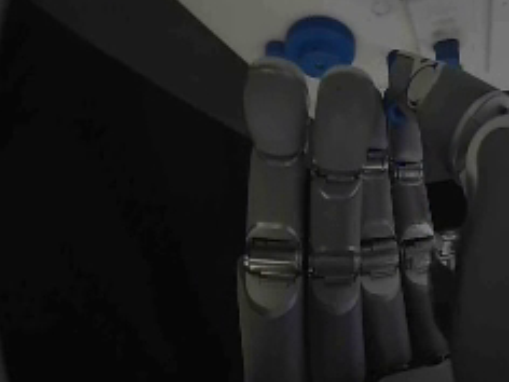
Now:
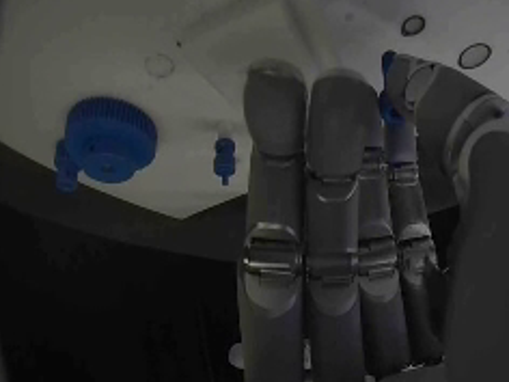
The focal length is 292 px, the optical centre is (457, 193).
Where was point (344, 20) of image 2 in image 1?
[500, 1]
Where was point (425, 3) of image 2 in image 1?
out of view
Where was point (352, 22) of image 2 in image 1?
[504, 3]
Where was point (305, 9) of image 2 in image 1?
out of view
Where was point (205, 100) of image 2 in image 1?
[397, 33]
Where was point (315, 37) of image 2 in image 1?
[481, 8]
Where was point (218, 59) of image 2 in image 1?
[421, 9]
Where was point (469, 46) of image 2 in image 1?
out of view
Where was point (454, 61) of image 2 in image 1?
out of view
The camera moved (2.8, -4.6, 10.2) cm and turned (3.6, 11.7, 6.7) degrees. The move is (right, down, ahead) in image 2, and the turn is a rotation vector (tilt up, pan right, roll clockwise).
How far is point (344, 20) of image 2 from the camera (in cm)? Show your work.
Same point in image 1: (500, 1)
Lens distortion: too large to triangulate
Estimated depth ≈ 12.0 cm
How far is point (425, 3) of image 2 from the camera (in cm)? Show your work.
Same point in image 1: out of view, so can't triangulate
Estimated depth ≈ 12.6 cm
